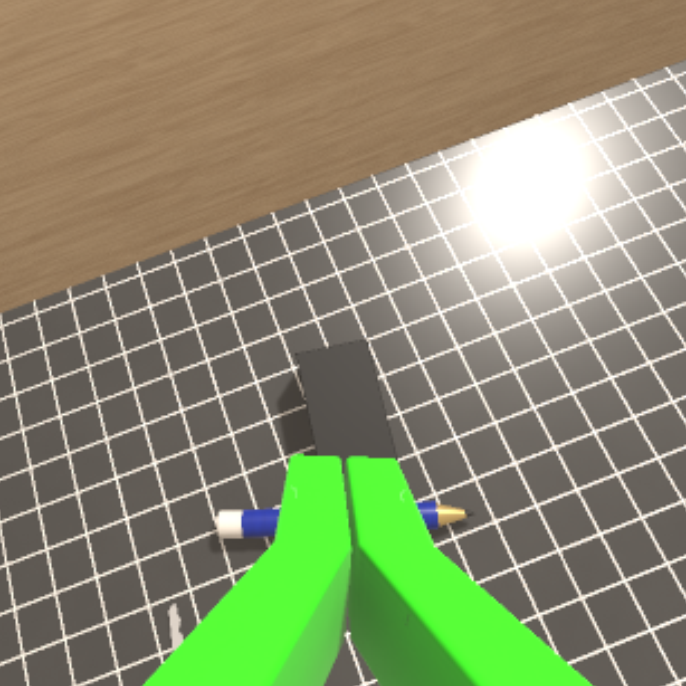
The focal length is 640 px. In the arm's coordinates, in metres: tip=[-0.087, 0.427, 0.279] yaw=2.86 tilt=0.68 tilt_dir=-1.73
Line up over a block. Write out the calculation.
Block: pixel (345, 403)
Spot straight below the gripper: (344, 533)
Error right in the image: about 0.000 m
Error up in the image: about 0.071 m
Image right, in the arm's axes = (cos(yaw), sin(yaw)) = (cos(2.86), sin(2.86)) = (-0.961, 0.278)
Image up, in the arm's axes = (-sin(yaw), cos(yaw)) = (-0.278, -0.961)
Move = error right * image right + error up * image up = 0.000 * (-0.961, 0.278) + 0.071 * (-0.278, -0.961) = (-0.020, -0.068) m
Target = tip + move = (-0.087, 0.427) + (-0.020, -0.068) = (-0.107, 0.359) m
Distance to move = sqrt((-0.020)^2 + (-0.068)^2) = 0.071 m
Lined up before moving (within 0.02 m)? 0.071 >= 0.02, so no
